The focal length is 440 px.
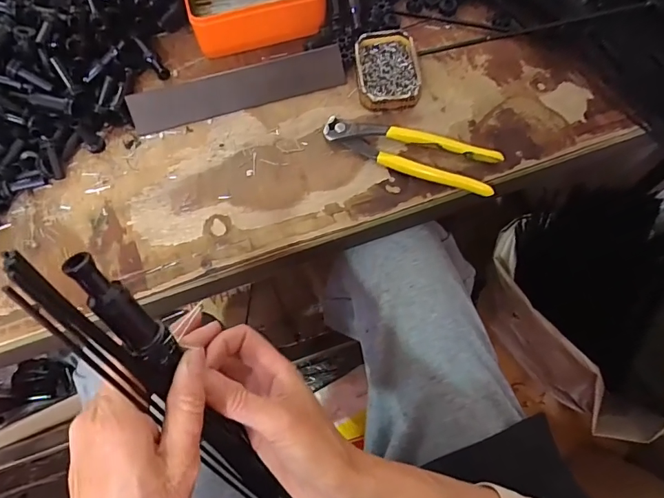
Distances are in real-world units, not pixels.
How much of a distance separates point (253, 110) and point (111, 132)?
0.145m

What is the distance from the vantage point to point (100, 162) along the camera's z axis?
0.436 meters

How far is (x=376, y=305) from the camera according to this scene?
0.447m

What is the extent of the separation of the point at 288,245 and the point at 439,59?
0.845 feet

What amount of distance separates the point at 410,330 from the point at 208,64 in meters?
0.355

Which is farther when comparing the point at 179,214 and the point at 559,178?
the point at 559,178

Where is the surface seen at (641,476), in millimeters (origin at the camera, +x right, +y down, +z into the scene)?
(531, 390, 758)

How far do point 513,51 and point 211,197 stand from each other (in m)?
0.345

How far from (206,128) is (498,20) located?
1.077 ft

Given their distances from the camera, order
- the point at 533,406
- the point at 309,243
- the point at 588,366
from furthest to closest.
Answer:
the point at 533,406 → the point at 588,366 → the point at 309,243

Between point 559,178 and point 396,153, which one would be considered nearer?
point 396,153

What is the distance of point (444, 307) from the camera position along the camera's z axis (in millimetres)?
432

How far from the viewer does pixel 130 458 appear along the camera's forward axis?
22.0 centimetres

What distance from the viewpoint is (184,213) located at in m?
0.412

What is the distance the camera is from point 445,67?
46.1 centimetres

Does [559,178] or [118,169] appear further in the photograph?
[559,178]

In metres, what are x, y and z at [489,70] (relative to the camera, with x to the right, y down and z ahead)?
(0.163, -0.185, 0.456)

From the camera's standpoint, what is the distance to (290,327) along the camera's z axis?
1092mm

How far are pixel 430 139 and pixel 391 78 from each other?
0.086 meters

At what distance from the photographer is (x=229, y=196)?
0.419 meters

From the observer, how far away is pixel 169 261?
393mm

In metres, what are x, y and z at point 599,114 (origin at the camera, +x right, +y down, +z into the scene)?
(0.256, -0.129, 0.423)

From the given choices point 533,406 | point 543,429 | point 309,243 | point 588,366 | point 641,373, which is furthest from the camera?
point 533,406
